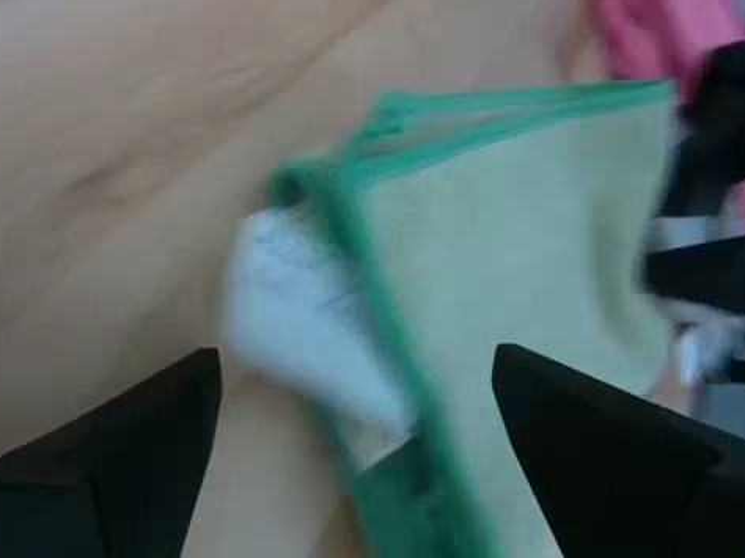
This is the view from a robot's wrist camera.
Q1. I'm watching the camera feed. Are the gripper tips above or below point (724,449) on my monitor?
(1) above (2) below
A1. (1)

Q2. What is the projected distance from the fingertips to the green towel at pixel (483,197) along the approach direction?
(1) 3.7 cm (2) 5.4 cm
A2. (2)

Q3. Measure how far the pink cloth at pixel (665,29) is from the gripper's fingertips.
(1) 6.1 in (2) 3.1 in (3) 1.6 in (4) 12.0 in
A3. (4)

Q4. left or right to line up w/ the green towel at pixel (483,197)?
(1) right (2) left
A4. (1)

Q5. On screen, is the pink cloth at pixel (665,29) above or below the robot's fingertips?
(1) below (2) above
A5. (2)

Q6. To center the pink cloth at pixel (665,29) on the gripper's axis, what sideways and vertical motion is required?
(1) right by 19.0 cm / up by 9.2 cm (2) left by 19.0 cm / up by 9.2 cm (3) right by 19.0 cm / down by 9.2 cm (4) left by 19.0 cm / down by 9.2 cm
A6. (1)

